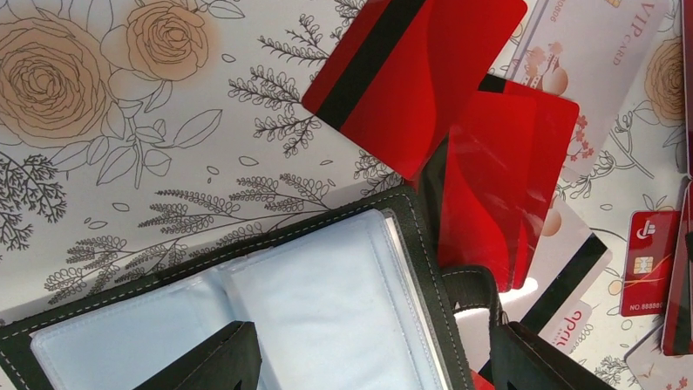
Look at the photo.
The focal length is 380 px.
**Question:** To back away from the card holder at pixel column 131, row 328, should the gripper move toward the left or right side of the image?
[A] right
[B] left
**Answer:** [A] right

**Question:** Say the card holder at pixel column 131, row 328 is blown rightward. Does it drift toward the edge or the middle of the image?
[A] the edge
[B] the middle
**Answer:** [B] the middle

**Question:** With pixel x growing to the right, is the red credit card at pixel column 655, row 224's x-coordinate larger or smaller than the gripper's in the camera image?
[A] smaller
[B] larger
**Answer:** [B] larger

